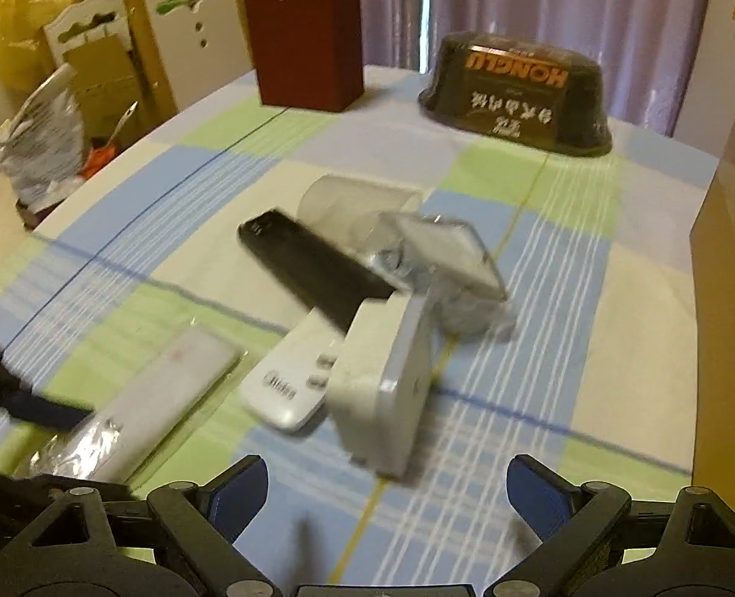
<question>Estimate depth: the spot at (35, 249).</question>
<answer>roughly 13.4 inches</answer>
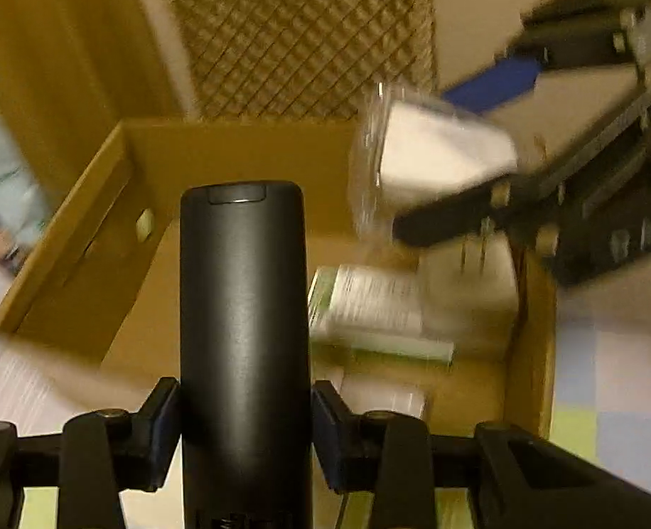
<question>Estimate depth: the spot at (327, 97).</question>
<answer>roughly 32.2 inches</answer>
